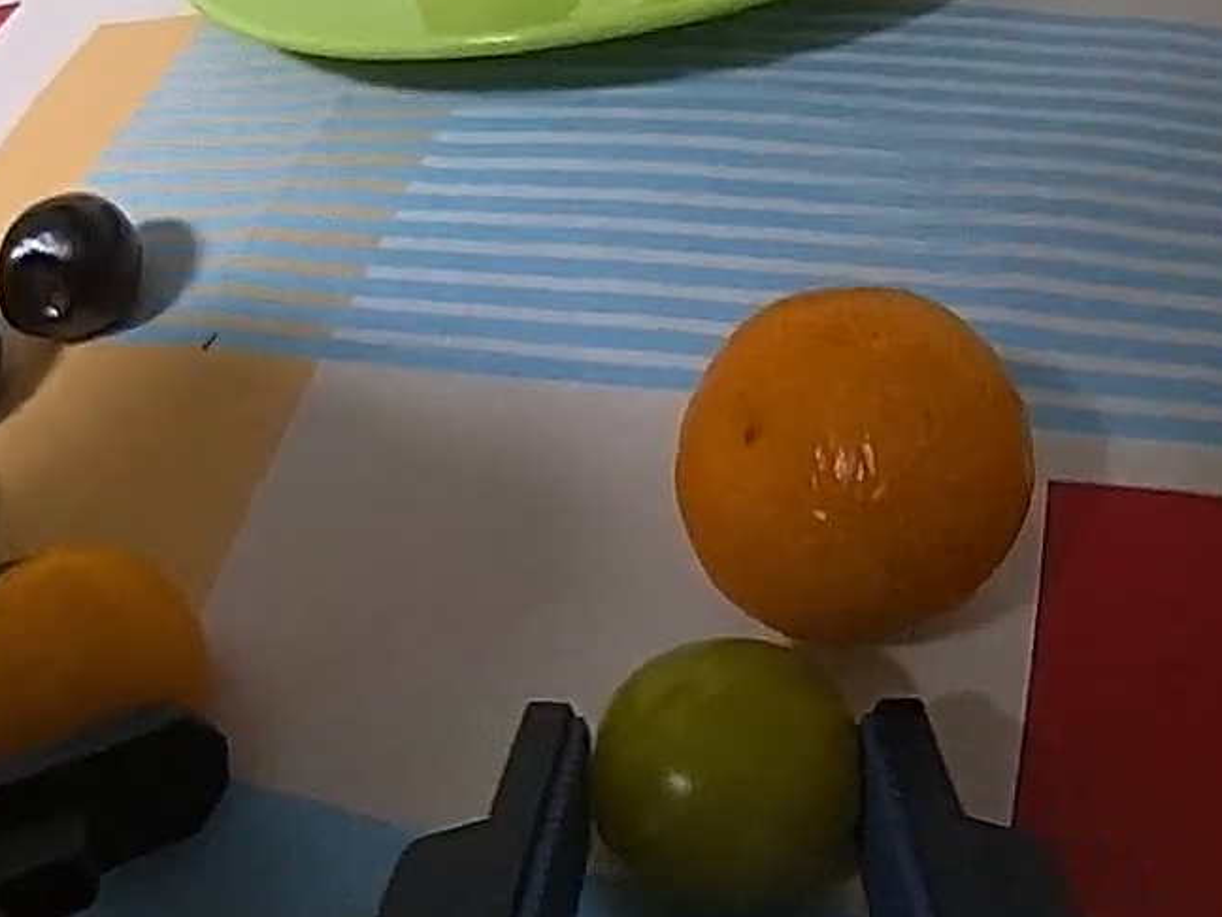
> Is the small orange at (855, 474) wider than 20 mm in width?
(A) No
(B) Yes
(B) Yes
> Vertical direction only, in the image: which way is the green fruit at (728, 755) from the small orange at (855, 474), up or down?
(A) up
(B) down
(B) down
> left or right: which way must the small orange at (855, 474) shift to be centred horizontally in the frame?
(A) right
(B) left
(B) left
